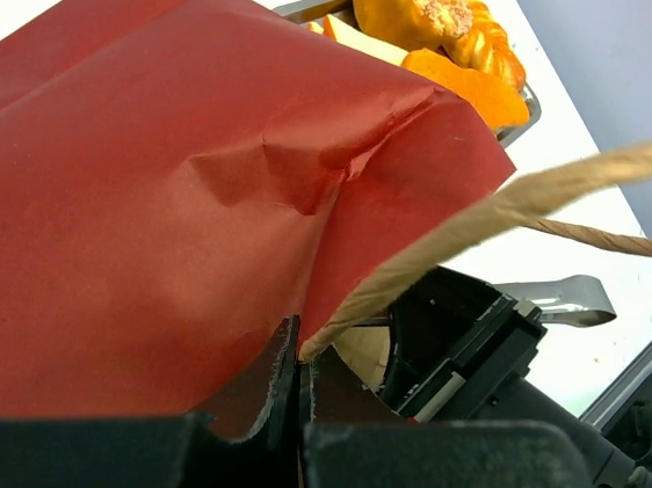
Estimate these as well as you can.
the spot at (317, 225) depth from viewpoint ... 0.165 metres
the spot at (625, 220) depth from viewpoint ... 0.651 metres
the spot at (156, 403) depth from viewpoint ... 0.149 metres
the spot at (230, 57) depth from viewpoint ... 0.179 metres
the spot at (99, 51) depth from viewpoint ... 0.189 metres
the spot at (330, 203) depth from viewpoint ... 0.164 metres
